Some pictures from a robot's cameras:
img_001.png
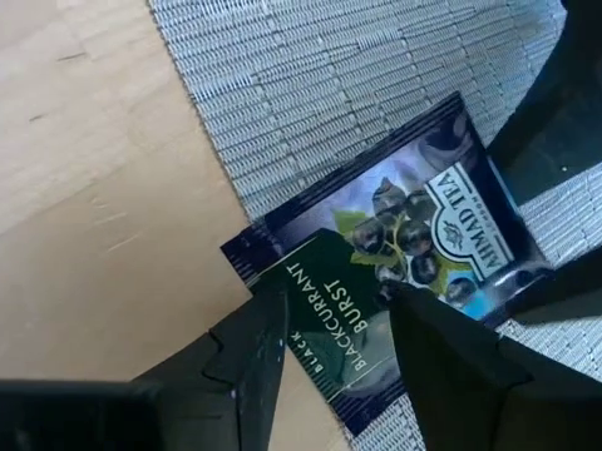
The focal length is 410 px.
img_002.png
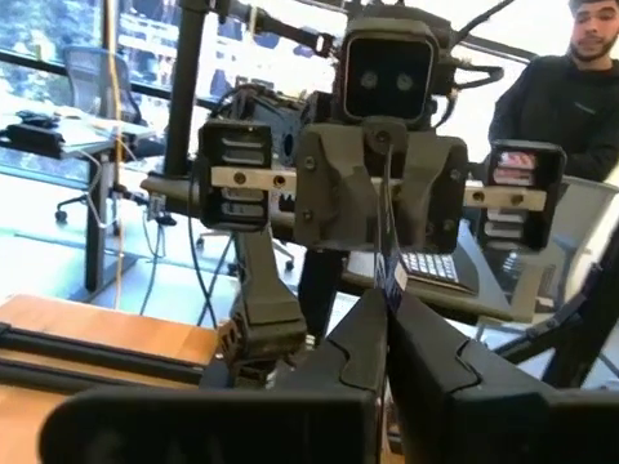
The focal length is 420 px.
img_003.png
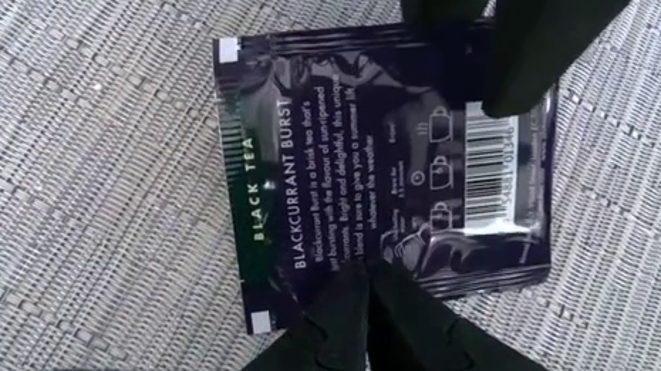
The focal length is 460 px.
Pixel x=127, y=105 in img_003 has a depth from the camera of 0.098 meters.
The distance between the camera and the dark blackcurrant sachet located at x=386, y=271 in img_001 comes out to 0.120 meters.
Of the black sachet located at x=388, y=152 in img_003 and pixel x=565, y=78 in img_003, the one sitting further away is pixel x=565, y=78 in img_003.
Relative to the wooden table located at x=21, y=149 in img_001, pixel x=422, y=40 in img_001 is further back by 0.047 meters.
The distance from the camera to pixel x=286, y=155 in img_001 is 0.111 meters.
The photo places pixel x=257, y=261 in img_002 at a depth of 0.515 meters.
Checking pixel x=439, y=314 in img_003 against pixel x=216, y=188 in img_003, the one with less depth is pixel x=439, y=314 in img_003.
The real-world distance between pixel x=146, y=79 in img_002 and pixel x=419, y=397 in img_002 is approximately 3.276 meters.
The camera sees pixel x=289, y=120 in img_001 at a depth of 0.112 meters.
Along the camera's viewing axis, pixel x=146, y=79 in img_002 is 2.955 meters out.
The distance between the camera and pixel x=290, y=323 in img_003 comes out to 0.097 meters.
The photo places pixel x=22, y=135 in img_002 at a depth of 1.591 meters.
